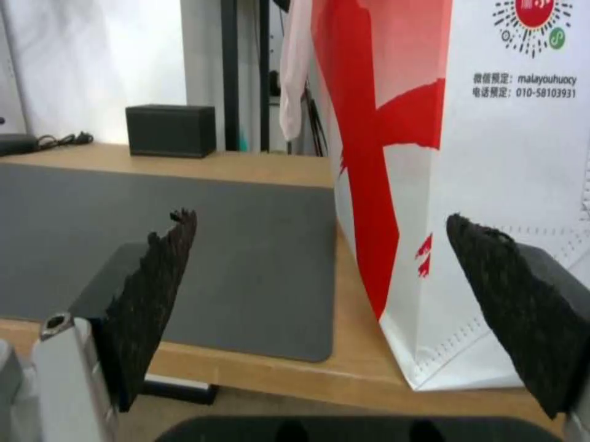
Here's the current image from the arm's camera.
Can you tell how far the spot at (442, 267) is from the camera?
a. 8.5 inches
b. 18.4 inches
a
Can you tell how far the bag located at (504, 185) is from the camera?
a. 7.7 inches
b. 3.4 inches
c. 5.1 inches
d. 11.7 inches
a
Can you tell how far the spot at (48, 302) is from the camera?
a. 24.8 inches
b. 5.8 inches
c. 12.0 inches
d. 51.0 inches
c
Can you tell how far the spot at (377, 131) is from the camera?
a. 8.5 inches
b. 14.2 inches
a
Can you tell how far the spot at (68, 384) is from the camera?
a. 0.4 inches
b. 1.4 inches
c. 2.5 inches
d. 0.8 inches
c
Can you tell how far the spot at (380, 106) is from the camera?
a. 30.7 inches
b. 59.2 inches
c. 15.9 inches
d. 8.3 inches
d
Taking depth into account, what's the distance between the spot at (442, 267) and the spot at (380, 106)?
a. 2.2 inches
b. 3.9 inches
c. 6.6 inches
b
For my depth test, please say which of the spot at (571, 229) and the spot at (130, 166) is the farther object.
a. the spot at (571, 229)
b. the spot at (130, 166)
b
